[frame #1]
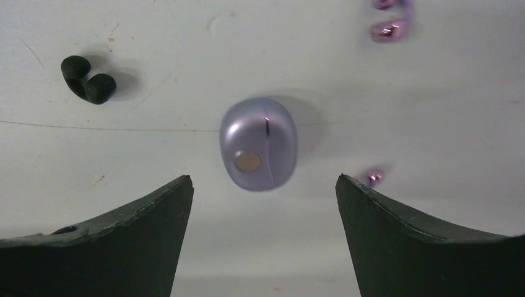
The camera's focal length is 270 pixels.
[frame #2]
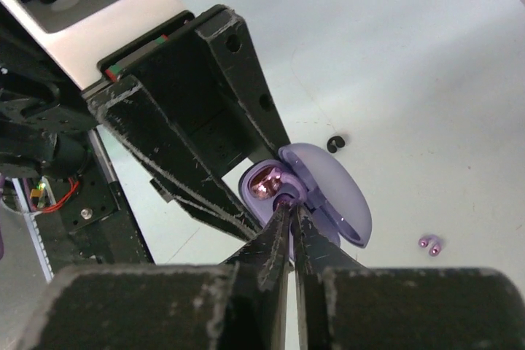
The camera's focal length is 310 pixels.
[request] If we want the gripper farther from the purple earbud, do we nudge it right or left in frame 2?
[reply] left
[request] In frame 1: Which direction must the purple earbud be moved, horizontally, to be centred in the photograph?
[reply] left
